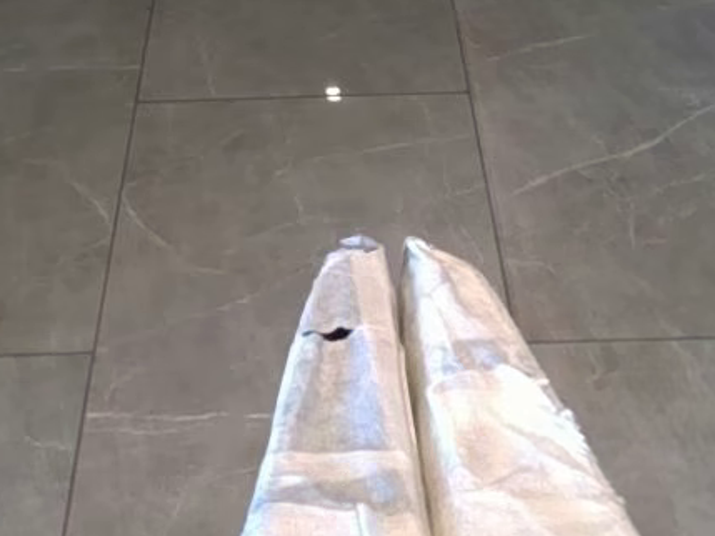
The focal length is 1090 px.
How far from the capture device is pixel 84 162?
4.038ft

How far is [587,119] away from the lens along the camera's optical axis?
1294 mm

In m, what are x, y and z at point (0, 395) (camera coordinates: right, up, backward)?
(-0.328, -0.118, -0.982)

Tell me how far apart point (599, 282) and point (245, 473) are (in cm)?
41.7

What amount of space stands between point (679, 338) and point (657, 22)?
56.1cm

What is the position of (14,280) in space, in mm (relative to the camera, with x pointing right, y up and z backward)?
(-347, -14, -1089)

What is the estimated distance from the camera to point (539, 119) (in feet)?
4.243

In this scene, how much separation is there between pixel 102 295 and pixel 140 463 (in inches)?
8.55

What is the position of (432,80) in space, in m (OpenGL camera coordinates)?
(0.090, 0.224, -1.350)

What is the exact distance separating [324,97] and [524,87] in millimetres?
240

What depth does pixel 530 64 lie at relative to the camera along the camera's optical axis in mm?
1374

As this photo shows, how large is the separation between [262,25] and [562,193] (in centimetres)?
48.2

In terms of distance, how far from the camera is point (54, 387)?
3.246 ft

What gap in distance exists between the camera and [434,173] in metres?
1.220

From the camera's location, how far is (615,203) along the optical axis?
1183 millimetres

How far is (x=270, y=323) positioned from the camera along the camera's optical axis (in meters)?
1.044

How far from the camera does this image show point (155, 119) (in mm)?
1290

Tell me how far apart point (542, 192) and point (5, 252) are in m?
0.573
